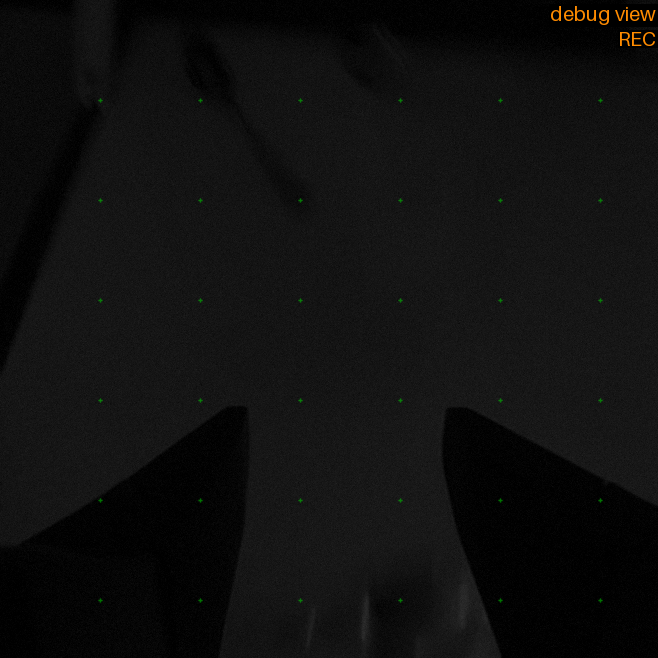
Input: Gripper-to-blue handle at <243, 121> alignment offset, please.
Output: 4.2 centimeters left, 4.8 centimeters up
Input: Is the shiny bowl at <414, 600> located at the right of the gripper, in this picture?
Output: yes
